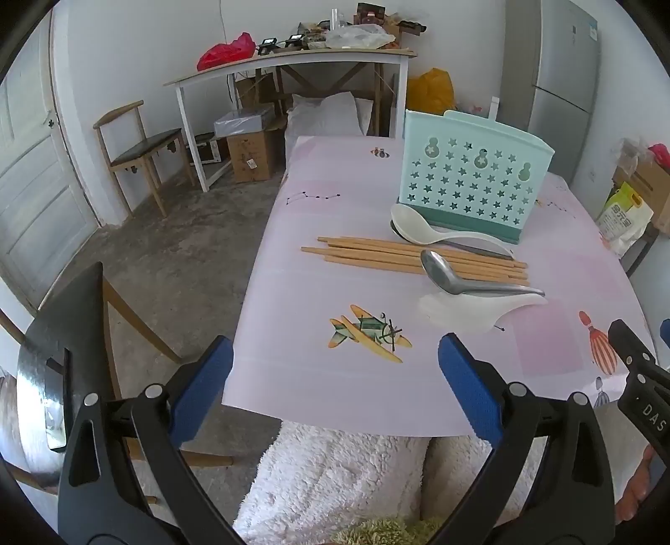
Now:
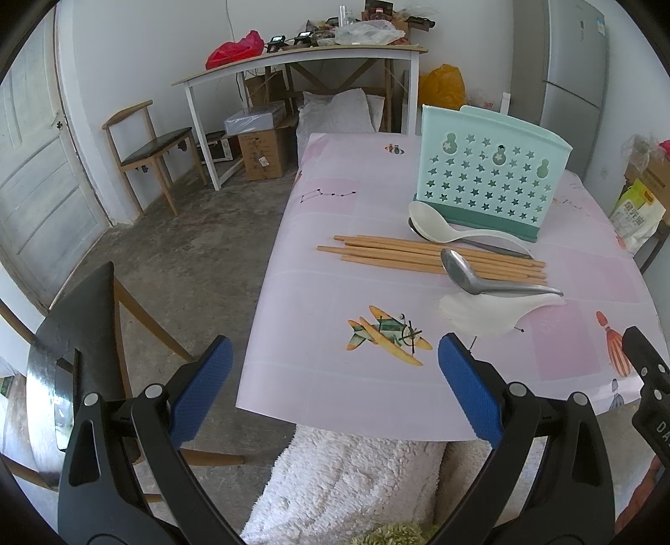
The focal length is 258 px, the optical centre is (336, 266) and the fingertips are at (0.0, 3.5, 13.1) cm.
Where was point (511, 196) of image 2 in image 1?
[493, 199]
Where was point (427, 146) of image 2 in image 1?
[410, 149]
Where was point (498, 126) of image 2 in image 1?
[480, 130]
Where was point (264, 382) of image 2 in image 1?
[250, 379]
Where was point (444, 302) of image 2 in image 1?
[424, 301]
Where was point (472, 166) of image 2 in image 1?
[453, 170]
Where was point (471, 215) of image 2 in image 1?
[453, 217]
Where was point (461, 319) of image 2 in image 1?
[441, 318]
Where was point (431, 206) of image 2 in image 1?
[413, 209]
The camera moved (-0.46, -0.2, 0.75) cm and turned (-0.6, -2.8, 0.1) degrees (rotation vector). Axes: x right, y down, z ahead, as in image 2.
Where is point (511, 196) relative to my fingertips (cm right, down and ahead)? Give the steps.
In image 1: (493, 199)
Lens distortion: too large to triangulate
Estimated depth ≈ 24.5 cm
Right of the camera ≈ 20.7 cm
Down from the camera ≈ -8.2 cm
Offset = (right, down, depth) − fingertips = (20.7, -8.2, 24.5) − (0.0, 3.5, 13.1) = (20.7, -11.7, 11.4) cm
Between the fingers? no
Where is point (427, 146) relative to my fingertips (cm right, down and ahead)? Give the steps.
In image 1: (410, 149)
Lens distortion: too large to triangulate
Estimated depth ≈ 24.5 cm
Right of the camera ≈ 9.8 cm
Down from the camera ≈ -13.0 cm
Offset = (right, down, depth) − fingertips = (9.8, -13.0, 24.5) − (0.0, 3.5, 13.1) = (9.8, -16.5, 11.4) cm
Between the fingers? no
